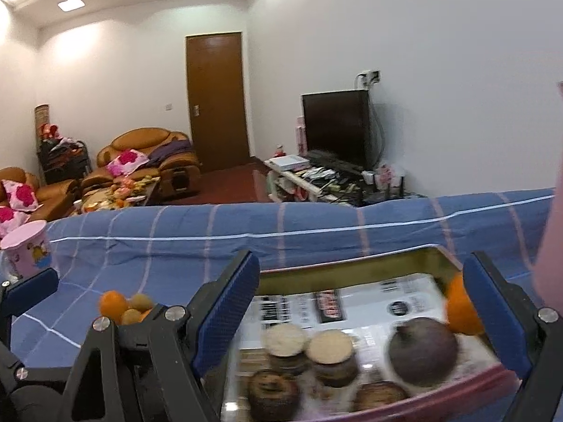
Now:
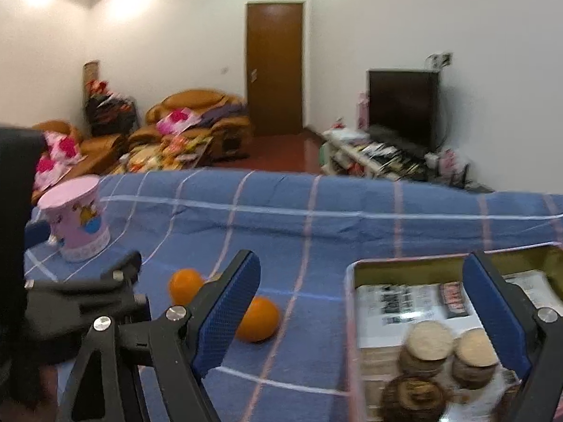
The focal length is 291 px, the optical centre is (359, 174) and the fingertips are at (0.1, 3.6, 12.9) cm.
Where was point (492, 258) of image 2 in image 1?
[365, 264]
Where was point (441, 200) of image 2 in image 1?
[321, 216]
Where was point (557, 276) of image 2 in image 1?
[442, 277]
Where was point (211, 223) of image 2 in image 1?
[135, 253]
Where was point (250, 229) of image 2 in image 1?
[164, 256]
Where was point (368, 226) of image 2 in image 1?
[255, 245]
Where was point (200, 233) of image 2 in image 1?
[128, 263]
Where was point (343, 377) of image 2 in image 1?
[224, 374]
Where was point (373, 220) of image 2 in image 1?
[259, 239]
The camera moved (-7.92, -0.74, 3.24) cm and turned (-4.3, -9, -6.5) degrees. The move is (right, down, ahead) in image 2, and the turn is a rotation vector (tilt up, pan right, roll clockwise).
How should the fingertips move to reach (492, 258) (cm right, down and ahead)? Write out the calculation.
Match in image 1: (365, 264)
Lens distortion: too large to triangulate
Depth ≈ 22.2 cm
Right of the camera ≈ 11.4 cm
Down from the camera ≈ 7.2 cm
From the fingertips = (right, down, depth) - fingertips = (11.4, 7.2, 22.2) - (0.1, 3.6, 12.9) = (11.3, 3.6, 9.3) cm
Between the fingers? no
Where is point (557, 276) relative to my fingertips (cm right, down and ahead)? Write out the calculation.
Match in image 1: (442, 277)
Lens distortion: too large to triangulate
Depth ≈ 21.4 cm
Right of the camera ≈ 18.7 cm
Down from the camera ≈ 9.6 cm
From the fingertips = (right, down, depth) - fingertips = (18.7, 9.6, 21.4) - (0.1, 3.6, 12.9) = (18.6, 6.0, 8.5) cm
Between the fingers? no
